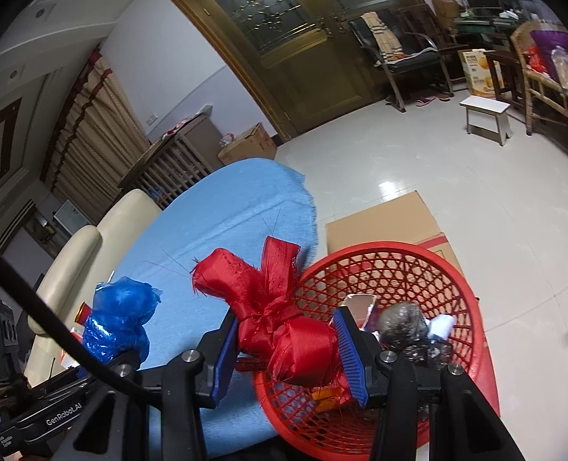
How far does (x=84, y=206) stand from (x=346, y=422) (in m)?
4.834

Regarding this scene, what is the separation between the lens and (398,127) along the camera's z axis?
1565mm

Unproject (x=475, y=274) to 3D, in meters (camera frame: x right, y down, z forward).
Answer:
(0.681, 0.140, 0.629)

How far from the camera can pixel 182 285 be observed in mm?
364

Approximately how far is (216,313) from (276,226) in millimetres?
139

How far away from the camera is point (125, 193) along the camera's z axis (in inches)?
91.81

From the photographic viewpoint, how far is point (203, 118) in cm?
228.1

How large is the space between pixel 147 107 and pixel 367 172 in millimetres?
2641

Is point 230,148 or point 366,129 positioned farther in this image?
point 230,148

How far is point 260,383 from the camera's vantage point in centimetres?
21.7

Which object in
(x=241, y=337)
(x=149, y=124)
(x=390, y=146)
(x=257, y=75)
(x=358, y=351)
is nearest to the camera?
(x=358, y=351)

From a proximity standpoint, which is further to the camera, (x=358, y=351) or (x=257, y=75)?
(x=257, y=75)

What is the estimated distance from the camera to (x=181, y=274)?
39.3 cm

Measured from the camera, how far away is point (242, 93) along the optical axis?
222.9 cm

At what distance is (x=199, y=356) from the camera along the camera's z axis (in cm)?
6.9

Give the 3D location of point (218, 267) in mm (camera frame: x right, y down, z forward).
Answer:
(-36, 20, 126)

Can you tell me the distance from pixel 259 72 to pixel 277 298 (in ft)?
8.620

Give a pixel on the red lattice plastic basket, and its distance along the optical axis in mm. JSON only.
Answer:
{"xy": [418, 281], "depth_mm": 255}
